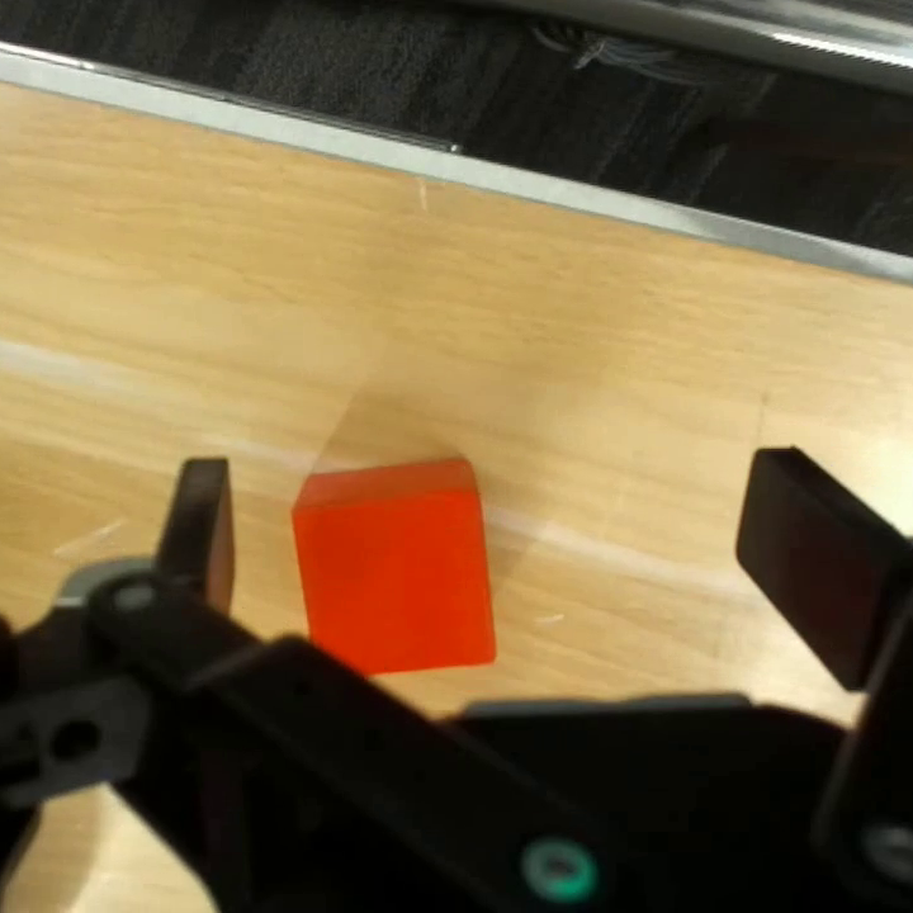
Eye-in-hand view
**Question:** Can I get the width of the block? (Unit: inches) Tell me briefly.
**Answer:** It's about 1.6 inches across.

**Question:** How far does the block lie from the point of view of this shot? (Unit: inches) Tell me briefly.
**Answer:** Close to 7.7 inches.

